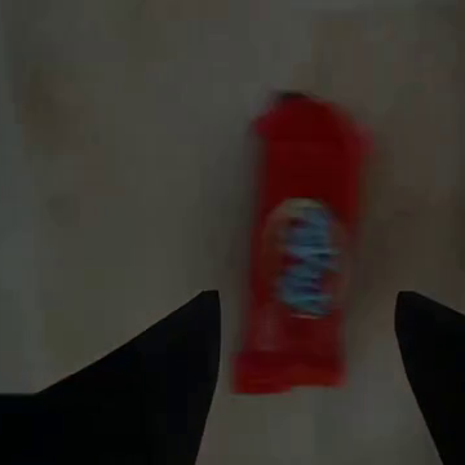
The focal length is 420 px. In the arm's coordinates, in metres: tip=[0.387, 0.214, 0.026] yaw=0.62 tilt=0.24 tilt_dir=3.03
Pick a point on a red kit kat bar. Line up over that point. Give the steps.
Red kit kat bar: at (291, 355)
Spot straight below the gripper: (319, 285)
Gap right in the image ≈ -0.009 m
Gap up in the image ≈ -0.023 m
Image right, in the arm's axes = (cos(yaw), sin(yaw)) = (cos(0.62), sin(0.62)) = (0.814, 0.581)
Image up, in the arm's axes = (-sin(yaw), cos(yaw)) = (-0.581, 0.814)
Move = gap right × image right + gap up × image up = -0.009 × (0.814, 0.581) + (-0.023) × (-0.581, 0.814) = (0.006, -0.024) m
Goal = tip + move = (0.387, 0.214) + (0.006, -0.024) = (0.393, 0.190) m
Length of the move = √(0.006² + (-0.024)²) = 0.025 m
Lined up before the move (within 0.02 m)? 0.025 ≥ 0.02, so no
